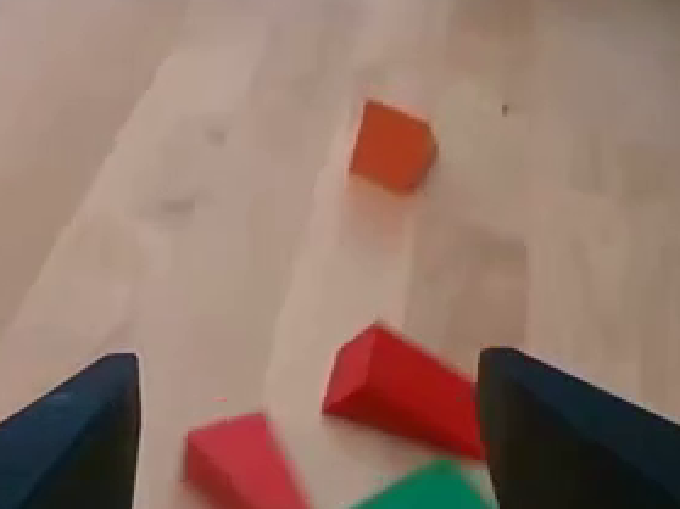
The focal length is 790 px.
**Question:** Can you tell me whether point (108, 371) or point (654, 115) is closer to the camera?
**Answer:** point (108, 371)

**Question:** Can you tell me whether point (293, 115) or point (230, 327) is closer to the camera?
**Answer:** point (230, 327)

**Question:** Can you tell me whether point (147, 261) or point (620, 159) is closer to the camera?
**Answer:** point (147, 261)

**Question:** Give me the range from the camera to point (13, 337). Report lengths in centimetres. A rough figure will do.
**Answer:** 27

